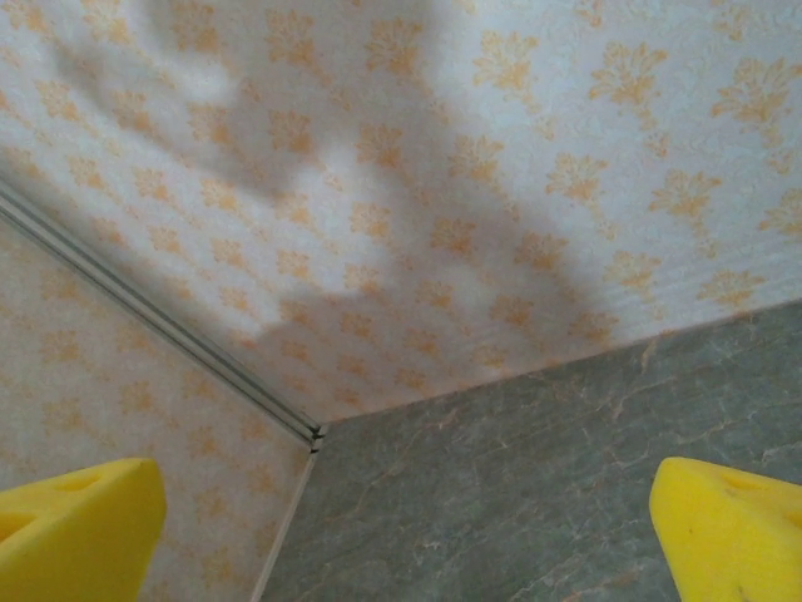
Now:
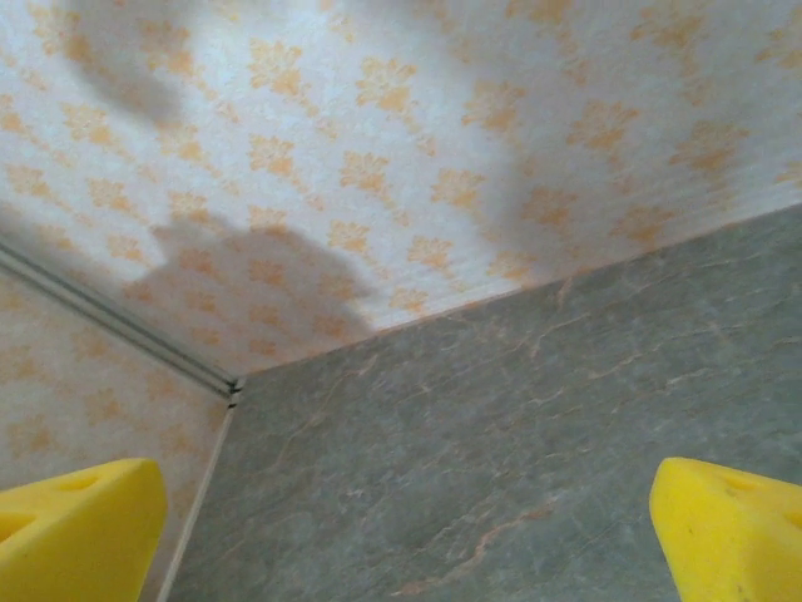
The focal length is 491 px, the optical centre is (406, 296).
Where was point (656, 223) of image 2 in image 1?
[745, 288]
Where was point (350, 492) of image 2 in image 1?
[426, 543]
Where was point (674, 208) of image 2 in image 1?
[765, 273]
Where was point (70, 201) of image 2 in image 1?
[195, 257]
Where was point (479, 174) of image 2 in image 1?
[561, 239]
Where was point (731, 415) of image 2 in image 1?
out of view
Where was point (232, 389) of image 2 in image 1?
[315, 435]
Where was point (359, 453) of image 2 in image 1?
[436, 505]
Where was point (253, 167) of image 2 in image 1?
[353, 230]
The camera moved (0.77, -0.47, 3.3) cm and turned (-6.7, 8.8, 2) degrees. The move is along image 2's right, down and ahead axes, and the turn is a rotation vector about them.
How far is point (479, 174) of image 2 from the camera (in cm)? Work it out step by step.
Match in image 1: (561, 239)
Lens distortion: small
Without the rotation = (561, 239) rotated by (6.7, -8.8, -2) degrees = (481, 179)
Disparity in y = 179 - 174 = 5 px, too small to triangulate
Depth by eye: about 47.3 cm
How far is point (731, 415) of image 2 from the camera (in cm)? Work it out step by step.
Match in image 1: out of view, so can't triangulate
Depth by eye: about 37.6 cm
